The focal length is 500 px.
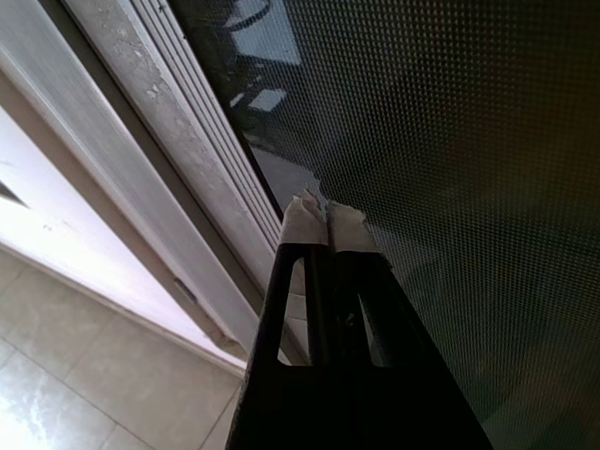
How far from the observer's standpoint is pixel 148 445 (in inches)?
55.28

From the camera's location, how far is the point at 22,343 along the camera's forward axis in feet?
5.831

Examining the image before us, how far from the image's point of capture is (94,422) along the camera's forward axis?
150.2cm

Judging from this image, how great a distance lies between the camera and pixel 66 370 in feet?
5.406

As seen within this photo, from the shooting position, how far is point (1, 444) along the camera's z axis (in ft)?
5.116

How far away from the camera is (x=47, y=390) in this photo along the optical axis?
1.624m

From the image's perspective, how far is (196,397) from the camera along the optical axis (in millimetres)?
1447

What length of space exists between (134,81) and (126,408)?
1.314 m

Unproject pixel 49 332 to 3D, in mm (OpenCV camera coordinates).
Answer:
(-907, 388, 1765)

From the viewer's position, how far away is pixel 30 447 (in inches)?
59.92

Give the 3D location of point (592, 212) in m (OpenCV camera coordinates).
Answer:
(0.121, -0.005, 0.209)

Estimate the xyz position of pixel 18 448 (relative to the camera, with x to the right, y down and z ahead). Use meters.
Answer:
(-0.895, 0.710, 1.532)

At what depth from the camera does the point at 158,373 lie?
5.018 feet
